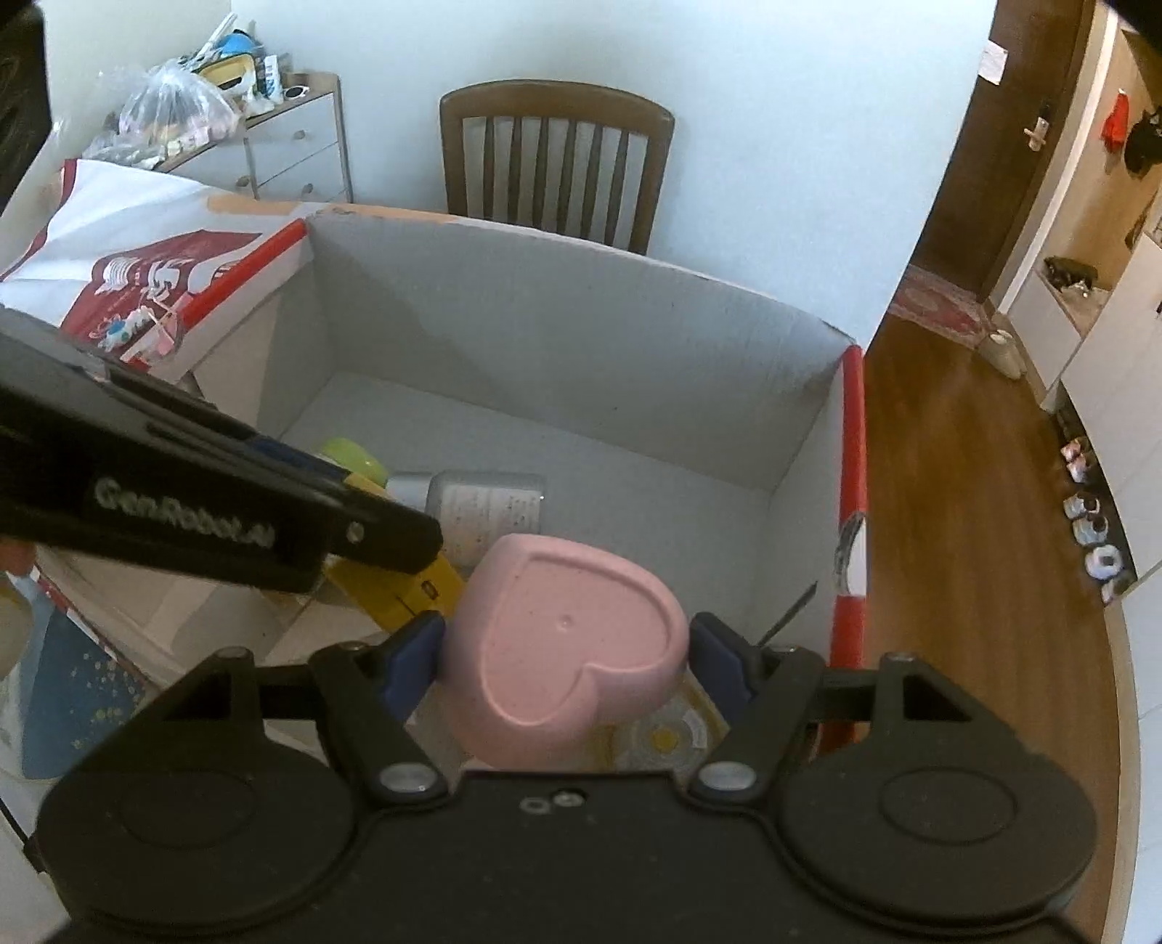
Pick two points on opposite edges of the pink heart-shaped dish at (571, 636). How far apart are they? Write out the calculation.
Actual span: about 5.3 cm
Edge pixels: (454, 611), (654, 711)
Span in the image = sqrt((654 - 454)^2 + (711 - 611)^2) = 224 px
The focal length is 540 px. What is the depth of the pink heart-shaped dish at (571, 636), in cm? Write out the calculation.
Distance from the camera = focal length * actual span / span in the image = 540 * 5.3 / 224 = 12.8 cm
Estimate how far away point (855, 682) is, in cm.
8.1
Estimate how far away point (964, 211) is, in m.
1.769
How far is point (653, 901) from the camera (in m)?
0.039
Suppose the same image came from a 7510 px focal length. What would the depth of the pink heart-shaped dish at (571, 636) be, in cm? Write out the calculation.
Distance from the camera = focal length * actual span / span in the image = 7510 * 5.3 / 224 = 177.7 cm
